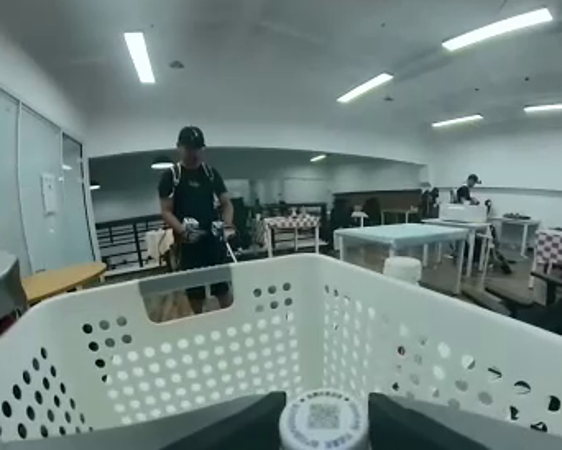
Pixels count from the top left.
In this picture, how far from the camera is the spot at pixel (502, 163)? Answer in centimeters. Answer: 457.1 cm
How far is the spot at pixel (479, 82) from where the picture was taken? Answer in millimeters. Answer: 3733 mm
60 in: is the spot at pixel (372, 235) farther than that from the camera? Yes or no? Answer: yes
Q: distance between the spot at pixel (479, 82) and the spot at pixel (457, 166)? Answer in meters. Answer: 2.499 m
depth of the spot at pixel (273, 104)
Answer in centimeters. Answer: 512.9 cm
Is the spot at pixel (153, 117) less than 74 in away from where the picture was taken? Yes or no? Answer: no
